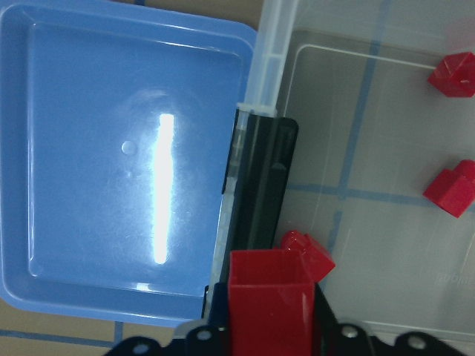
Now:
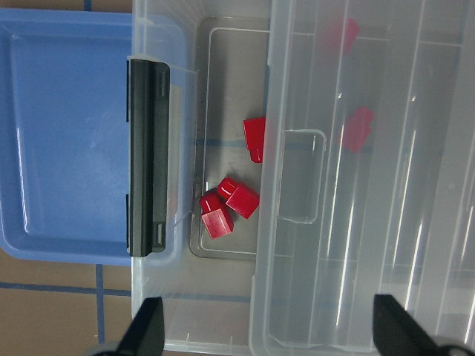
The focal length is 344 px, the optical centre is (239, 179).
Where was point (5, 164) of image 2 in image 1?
[10, 192]
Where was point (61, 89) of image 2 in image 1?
[93, 101]
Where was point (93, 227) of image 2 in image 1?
[117, 273]
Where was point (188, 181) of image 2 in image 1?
hidden
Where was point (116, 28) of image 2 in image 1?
[178, 32]
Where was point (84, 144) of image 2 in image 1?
[117, 174]
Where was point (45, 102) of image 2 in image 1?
[69, 116]
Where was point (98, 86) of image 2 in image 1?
[142, 102]
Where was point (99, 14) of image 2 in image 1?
[159, 11]
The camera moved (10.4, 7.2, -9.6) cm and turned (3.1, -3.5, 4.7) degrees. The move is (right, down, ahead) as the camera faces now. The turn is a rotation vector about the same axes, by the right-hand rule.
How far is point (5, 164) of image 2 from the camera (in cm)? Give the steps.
Same point in image 1: (10, 192)
Lens distortion: small
Corrected for the turn = (10, 192) rotated by (-3.1, 3.5, -4.7) degrees = (41, 227)
Parallax in y = 227 - 164 = 63 px
Pixels from centre = 227 - 179 = 48 px
Depth = (focal length × move down - pixels from centre × move ahead) / parallax = (344 × 7.2 - 48 × (-9.6)) / 63 = (2476.8 - (-460.8)) / 63 = 2937.6 / 63 = 46.6 cm
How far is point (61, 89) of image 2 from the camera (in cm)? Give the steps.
Same point in image 1: (93, 101)
Lens distortion: small
Corrected for the turn = (93, 101) rotated by (-3.1, 3.5, -4.7) degrees = (114, 133)
Parallax in x = 114 - 61 = 53 px
Pixels from centre = 114 - 239 = -125 px
Depth = (focal length × move right - pixels from centre × move ahead) / parallax = (344 × 10.4 - (-125) × (-9.6)) / 53 = (3577.6 - 1200) / 53 = 2377.6 / 53 = 44.9 cm
